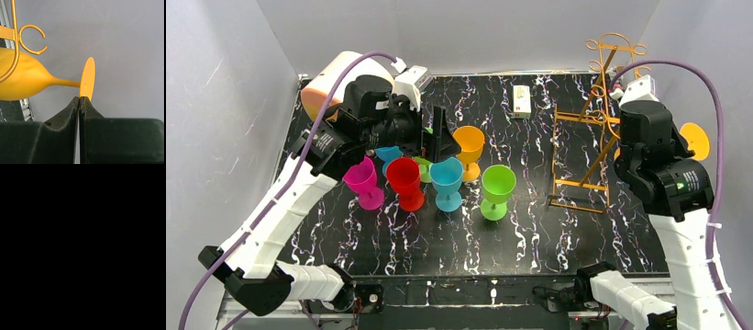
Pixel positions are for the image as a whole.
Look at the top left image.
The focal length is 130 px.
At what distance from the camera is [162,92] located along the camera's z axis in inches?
9.14

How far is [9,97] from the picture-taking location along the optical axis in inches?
7.32

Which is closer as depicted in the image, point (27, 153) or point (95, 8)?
point (27, 153)

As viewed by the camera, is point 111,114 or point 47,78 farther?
point 111,114

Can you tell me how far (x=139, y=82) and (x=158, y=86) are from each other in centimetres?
3.3

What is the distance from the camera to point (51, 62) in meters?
0.40

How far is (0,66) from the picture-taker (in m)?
0.17

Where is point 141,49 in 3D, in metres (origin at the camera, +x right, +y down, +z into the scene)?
(0.108, -0.059, 0.240)

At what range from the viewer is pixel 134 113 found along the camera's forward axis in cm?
27.3

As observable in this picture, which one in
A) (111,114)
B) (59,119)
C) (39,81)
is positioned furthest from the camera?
(111,114)

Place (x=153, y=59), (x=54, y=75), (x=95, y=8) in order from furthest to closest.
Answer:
(x=54, y=75)
(x=95, y=8)
(x=153, y=59)

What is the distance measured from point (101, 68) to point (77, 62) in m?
0.07

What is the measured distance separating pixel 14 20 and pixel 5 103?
369 millimetres

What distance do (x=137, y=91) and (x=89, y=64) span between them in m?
0.15

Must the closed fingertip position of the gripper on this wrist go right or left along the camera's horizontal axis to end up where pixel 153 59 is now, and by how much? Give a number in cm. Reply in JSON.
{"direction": "right", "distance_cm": 12.7}

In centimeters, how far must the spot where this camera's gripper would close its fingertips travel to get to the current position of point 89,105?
4.1

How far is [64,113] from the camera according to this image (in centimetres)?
9.4

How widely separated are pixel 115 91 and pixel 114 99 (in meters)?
0.02

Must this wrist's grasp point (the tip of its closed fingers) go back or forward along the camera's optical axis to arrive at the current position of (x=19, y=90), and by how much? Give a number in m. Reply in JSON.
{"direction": "forward", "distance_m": 0.029}

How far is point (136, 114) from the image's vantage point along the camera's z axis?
271 millimetres

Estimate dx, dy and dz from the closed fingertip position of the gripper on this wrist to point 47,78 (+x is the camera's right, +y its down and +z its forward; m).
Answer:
(-0.045, -0.023, 0.034)

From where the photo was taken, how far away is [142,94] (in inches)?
10.02

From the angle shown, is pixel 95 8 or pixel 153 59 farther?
pixel 95 8

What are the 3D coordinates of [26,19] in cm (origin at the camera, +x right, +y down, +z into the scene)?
(-17.8, -20.1, 43.5)

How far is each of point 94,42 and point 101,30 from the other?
3.0cm

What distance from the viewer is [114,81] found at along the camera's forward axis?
11.29 inches

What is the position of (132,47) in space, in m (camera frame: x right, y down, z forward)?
(0.094, -0.066, 0.249)
